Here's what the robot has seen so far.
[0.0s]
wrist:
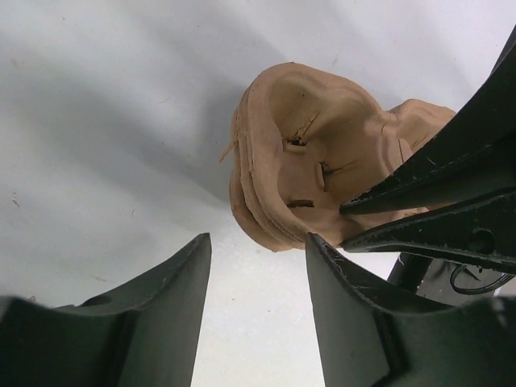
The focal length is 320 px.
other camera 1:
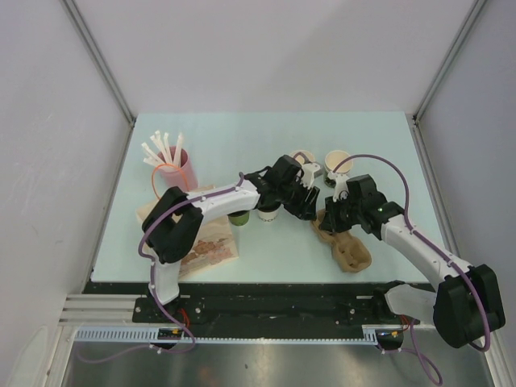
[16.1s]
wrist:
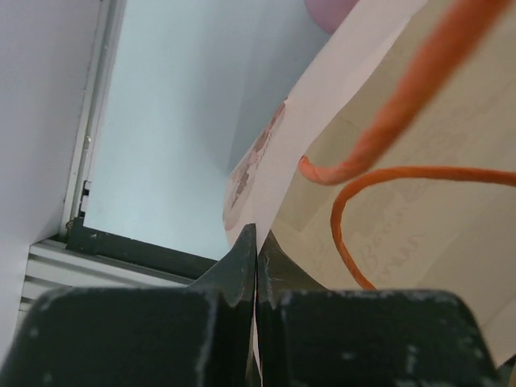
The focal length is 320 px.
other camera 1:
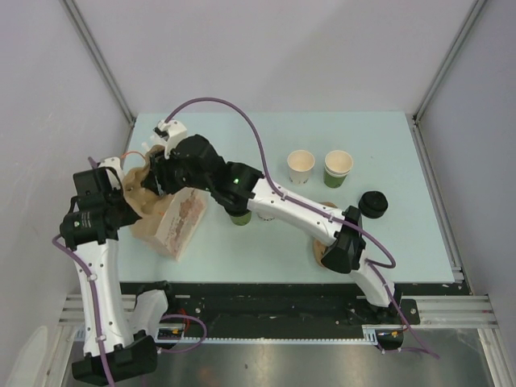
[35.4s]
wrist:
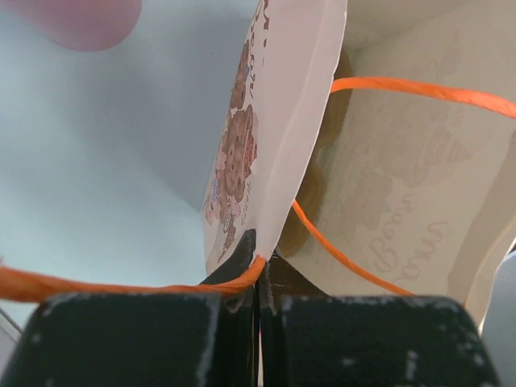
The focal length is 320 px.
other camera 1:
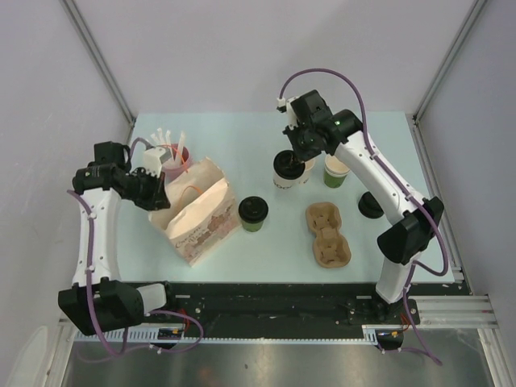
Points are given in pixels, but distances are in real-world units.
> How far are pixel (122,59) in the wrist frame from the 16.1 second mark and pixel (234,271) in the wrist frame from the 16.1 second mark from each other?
34.9 cm
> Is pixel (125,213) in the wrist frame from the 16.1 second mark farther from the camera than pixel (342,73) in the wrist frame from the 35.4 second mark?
yep
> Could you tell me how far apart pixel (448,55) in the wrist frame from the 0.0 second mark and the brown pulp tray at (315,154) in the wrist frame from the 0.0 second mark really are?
20.0 cm
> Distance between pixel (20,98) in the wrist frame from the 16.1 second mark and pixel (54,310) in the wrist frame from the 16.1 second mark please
36.4 cm
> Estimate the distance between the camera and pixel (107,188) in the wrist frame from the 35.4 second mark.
31.1 cm
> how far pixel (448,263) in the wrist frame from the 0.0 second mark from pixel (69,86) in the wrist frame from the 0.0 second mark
36.1 cm
